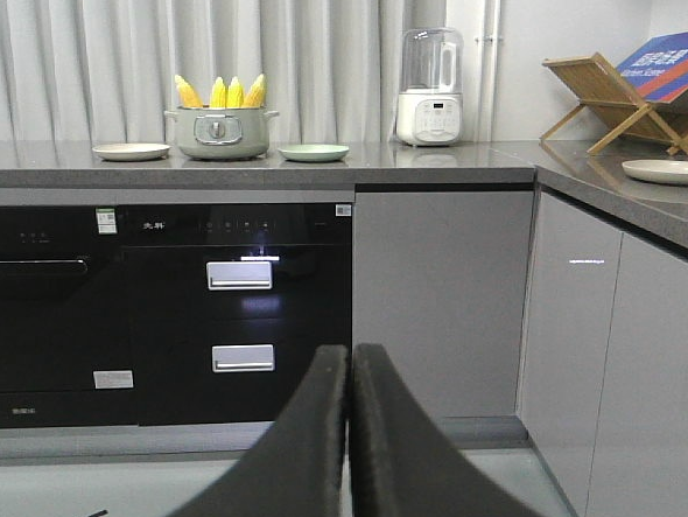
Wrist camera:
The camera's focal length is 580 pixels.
What's the depth to the green plate located at [311, 152] in m? A rough figure will do. 1.5
Depth reading at pixel [409, 181] in m? A rough figure will do. 1.4
please estimate depth for the beige plate located at [130, 152]
I need it in m. A rough figure will do. 1.5
Order pixel [625, 286] and pixel [481, 103] by distance to the camera: which is closest? pixel [625, 286]
Report the depth value at the side counter located at [597, 186]. I need it in m. A rough figure will do. 1.2
Can you estimate how far the side counter located at [597, 186] is from the beige plate located at [130, 152] in m? A rough figure will do. 1.1
What is the distance between the green plate located at [311, 152] and pixel [625, 286], measured point to point in m? A rough figure will do. 0.8
